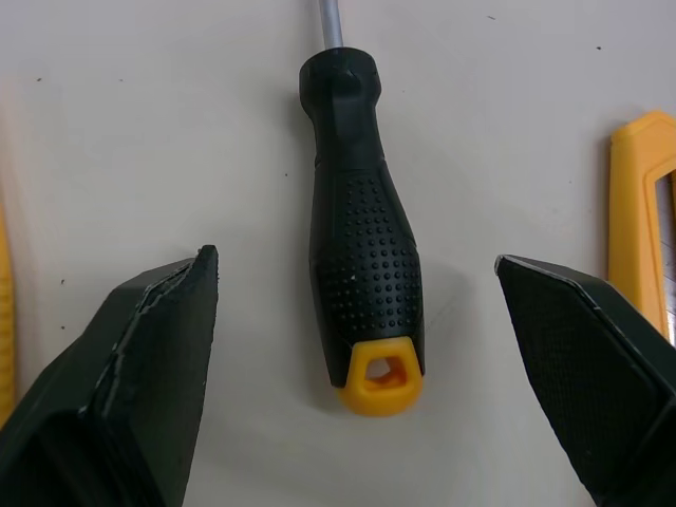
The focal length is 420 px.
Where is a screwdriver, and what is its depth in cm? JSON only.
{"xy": [364, 263], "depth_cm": 9.5}
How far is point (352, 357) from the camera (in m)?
0.093
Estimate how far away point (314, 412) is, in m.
0.101
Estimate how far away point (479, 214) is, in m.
0.117
